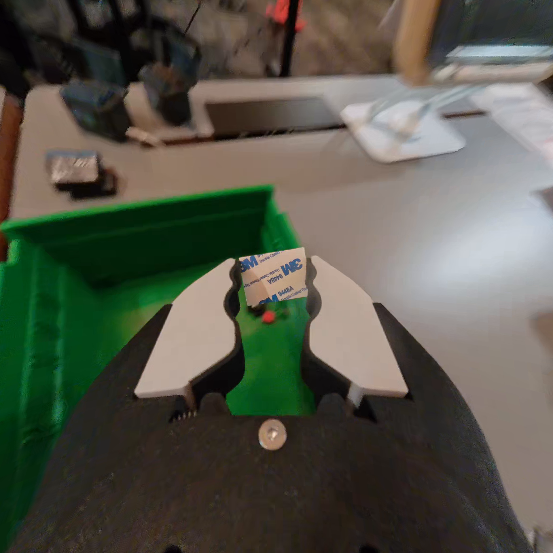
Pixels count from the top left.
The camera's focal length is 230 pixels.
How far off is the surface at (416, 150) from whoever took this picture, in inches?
17.8in

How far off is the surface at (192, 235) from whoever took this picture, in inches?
9.6in

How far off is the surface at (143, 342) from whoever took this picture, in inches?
3.0in

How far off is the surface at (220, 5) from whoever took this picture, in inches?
92.3in

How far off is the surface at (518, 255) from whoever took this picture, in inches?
14.6in

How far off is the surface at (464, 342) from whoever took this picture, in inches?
11.6in

